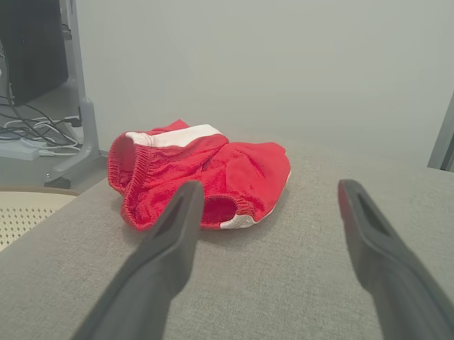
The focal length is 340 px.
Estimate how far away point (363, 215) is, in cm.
8.8
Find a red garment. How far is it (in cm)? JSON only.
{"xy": [164, 157], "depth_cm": 32.8}
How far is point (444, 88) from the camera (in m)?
0.715
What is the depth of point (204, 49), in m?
0.823
